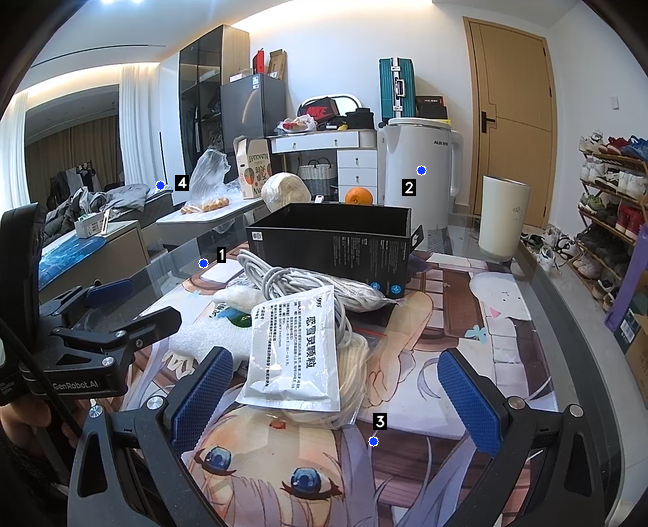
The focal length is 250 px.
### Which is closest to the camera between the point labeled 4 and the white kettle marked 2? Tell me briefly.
The white kettle marked 2 is closest.

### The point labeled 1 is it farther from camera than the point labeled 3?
yes

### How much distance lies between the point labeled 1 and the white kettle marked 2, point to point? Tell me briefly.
Looks like 0.416 meters.

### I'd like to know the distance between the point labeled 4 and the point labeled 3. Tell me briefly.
Looks like 3.849 meters.

